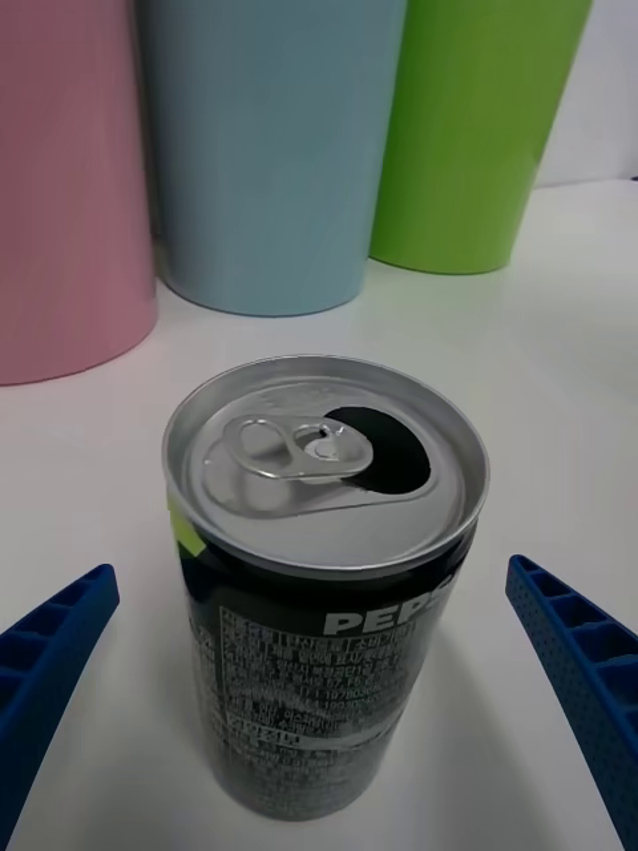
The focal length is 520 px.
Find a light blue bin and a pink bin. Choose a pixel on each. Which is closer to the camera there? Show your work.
Light blue bin: pixel (269, 152), depth ≈ 27.8 cm
Pink bin: pixel (76, 261), depth ≈ 24.5 cm
Depths: 24.5 < 27.8
Answer: pink bin
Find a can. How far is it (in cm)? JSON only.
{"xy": [318, 545], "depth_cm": 7.3}
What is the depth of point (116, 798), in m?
0.129
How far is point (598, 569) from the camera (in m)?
0.195
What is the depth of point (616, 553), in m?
0.202
